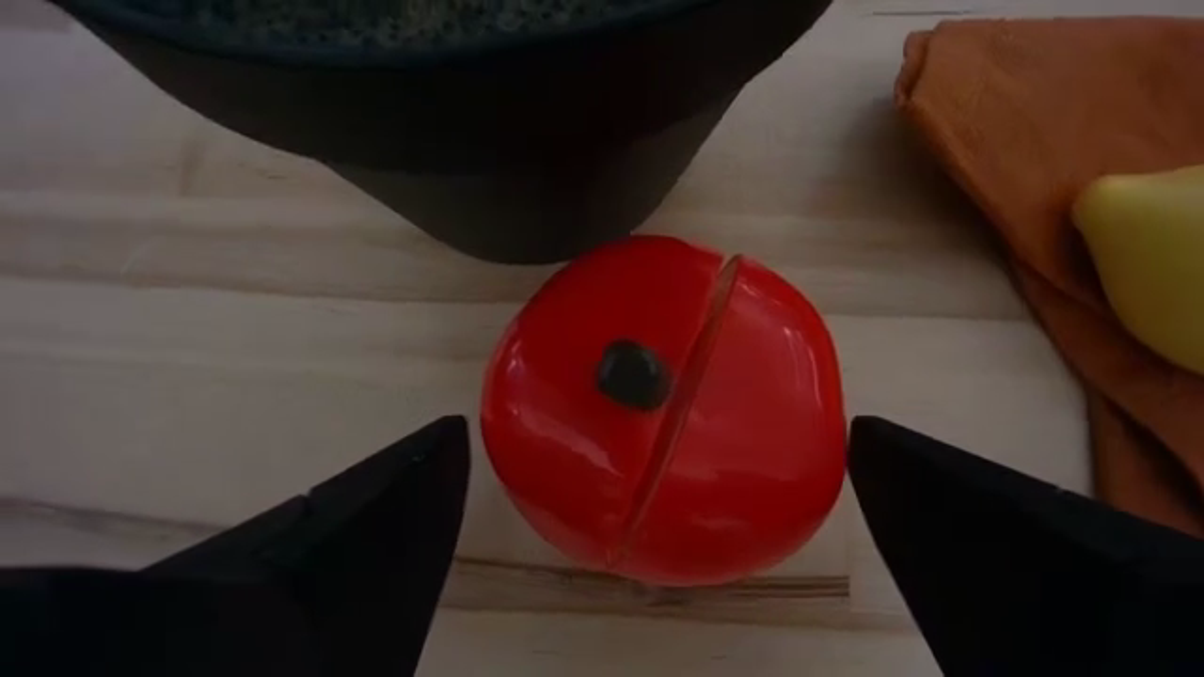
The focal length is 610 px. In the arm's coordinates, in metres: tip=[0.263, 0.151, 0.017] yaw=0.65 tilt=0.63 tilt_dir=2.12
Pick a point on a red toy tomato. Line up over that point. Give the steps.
Red toy tomato: at (657, 433)
Going straight down, the gripper lands at: (661, 450)
Gap right in the picture ≈ -0.004 m
Gap up in the picture ≈ 0.001 m
Picture right, in the arm's axes = (cos(yaw), sin(yaw)) = (cos(0.65), sin(0.65)) = (0.796, 0.605)
Picture up, in the arm's axes = (-sin(yaw), cos(yaw)) = (-0.605, 0.796)
Move = gap right × picture right + gap up × picture up = -0.004 × (0.796, 0.605) + 0.001 × (-0.605, 0.796) = (-0.004, -0.002) m
New position = tip + move = (0.263, 0.151) + (-0.004, -0.002) = (0.259, 0.149) m
Distance to move = √((-0.004)² + (-0.002)²) = 0.004 m
Lined up to begin with (within 0.02 m)? 0.004 < 0.02, so yes
